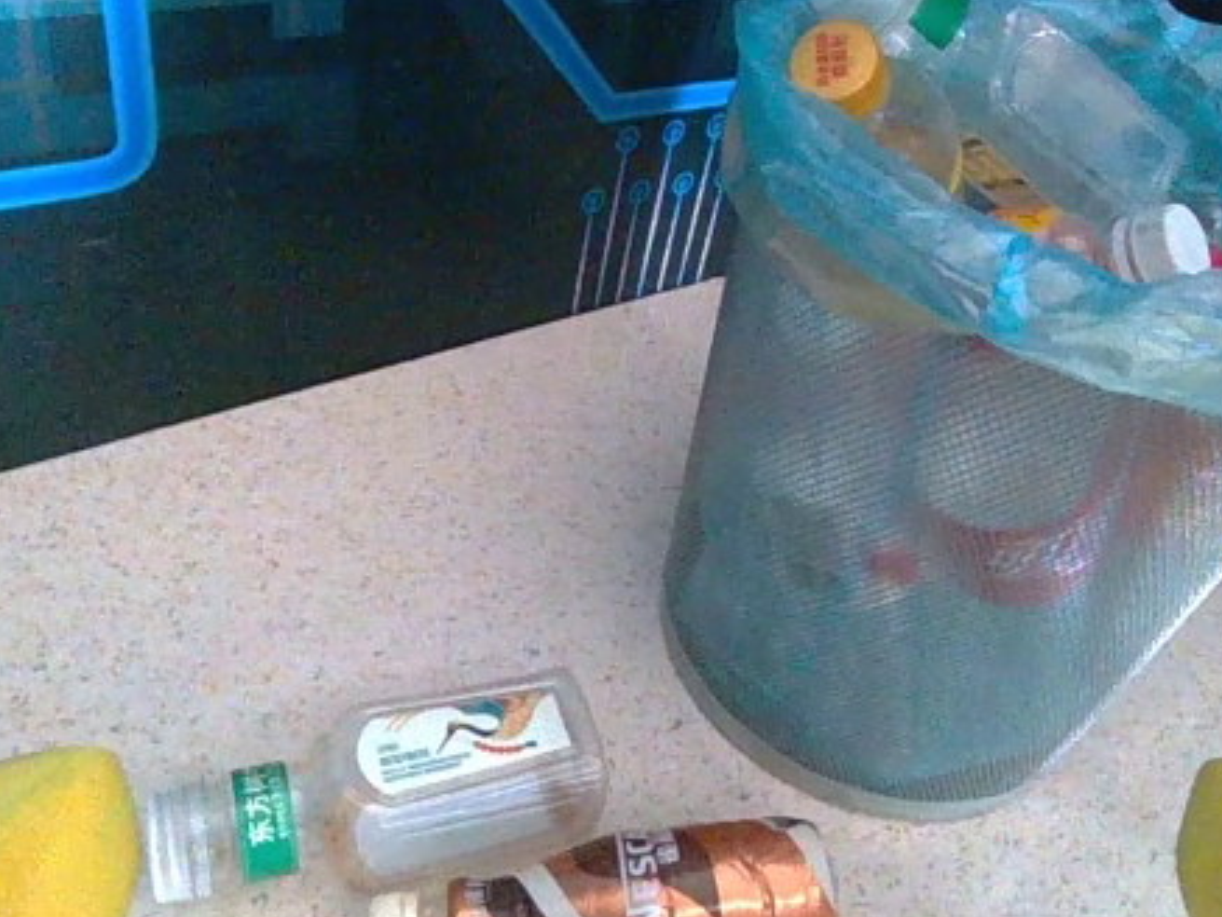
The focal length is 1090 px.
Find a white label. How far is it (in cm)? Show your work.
Location: (429, 745)
Endpoints: (359, 763), (560, 712)
Span in the image = √((560 - 359)² + (763 - 712)²) = 207 px
Physical span ≈ 7.6 cm
Distance from the camera = focal length · physical span / span in the image = 1090 · 7.6 / 207 = 40.0 cm
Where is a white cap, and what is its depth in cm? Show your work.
Location: (1161, 241)
Endpoints: (1112, 251), (1202, 234)
Span in the image = √((1202 - 1112)² + (251 - 234)²) = 92 px
Physical span ≈ 3.0 cm
Distance from the camera = focal length · physical span / span in the image = 1090 · 3.0 / 92 = 35.5 cm
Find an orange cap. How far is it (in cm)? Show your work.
Location: (840, 65)
Endpoints: (800, 41), (888, 85)
Span in the image = √((888 - 800)² + (85 - 41)²) = 98 px
Physical span ≈ 3.1 cm
Distance from the camera = focal length · physical span / span in the image = 1090 · 3.1 / 98 = 34.5 cm
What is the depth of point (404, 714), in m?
0.41
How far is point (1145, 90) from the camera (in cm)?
45.4
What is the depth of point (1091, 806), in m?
0.51
